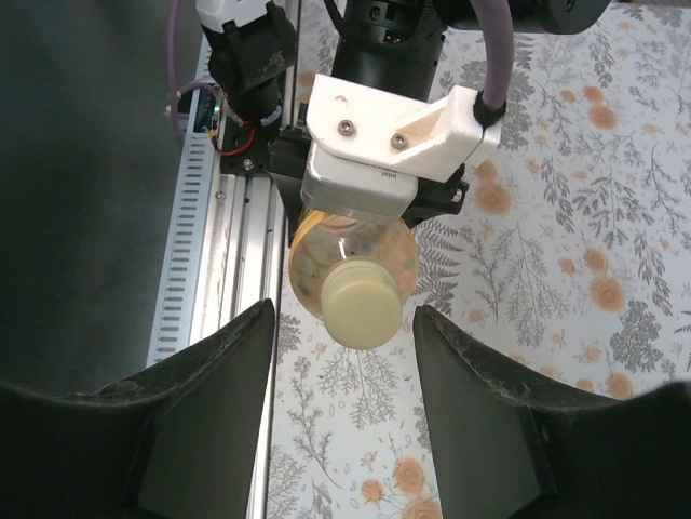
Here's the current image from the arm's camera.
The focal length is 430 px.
<question>Robot, how far are your fingertips from the small round pale plastic cap? Reply in plain English.</question>
<answer>Something like 9 millimeters.</answer>
